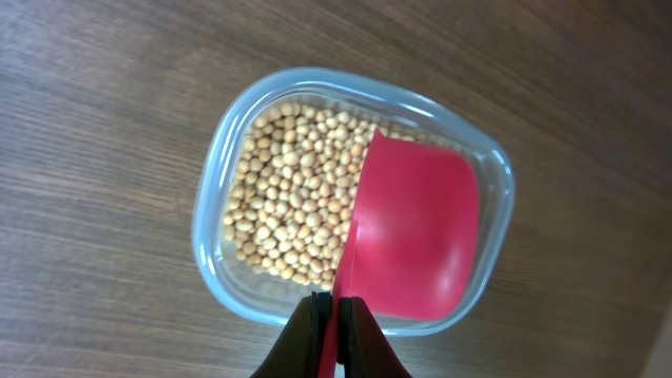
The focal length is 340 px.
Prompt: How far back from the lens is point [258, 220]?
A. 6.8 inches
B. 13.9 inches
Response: A

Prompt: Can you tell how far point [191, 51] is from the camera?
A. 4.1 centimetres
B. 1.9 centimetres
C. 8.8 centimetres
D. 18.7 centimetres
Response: D

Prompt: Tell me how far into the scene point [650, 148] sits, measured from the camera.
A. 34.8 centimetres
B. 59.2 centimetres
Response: A

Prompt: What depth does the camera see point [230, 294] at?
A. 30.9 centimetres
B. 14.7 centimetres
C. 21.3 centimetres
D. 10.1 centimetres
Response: B

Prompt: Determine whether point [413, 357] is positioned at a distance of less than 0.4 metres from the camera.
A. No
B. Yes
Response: B

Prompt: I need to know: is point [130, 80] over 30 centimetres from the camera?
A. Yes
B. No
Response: B

